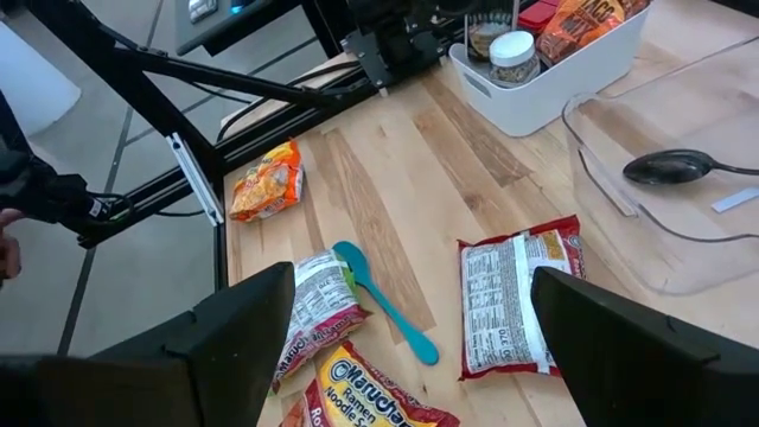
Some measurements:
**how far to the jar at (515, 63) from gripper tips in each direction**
13.2 centimeters right / 6.4 centimeters up / 34.2 centimeters forward

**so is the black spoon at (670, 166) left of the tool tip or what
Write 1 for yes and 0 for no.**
0

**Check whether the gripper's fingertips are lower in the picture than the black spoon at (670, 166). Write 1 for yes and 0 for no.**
1

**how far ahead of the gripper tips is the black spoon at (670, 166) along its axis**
26.4 centimeters

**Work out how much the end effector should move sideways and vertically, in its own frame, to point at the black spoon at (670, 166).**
26.7 centimeters right / 2.9 centimeters down

